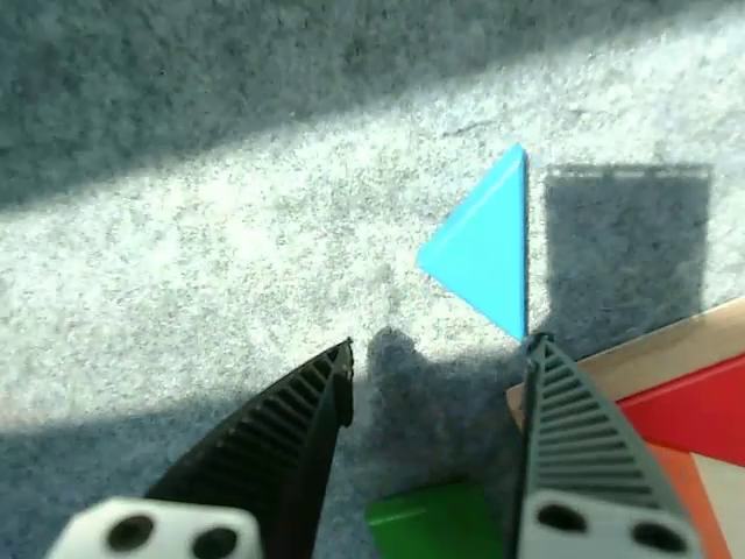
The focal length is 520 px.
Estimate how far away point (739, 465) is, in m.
0.14
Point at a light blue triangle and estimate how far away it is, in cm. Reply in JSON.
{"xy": [489, 249], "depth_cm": 12.4}
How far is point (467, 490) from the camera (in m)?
0.15
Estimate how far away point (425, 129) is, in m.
0.12
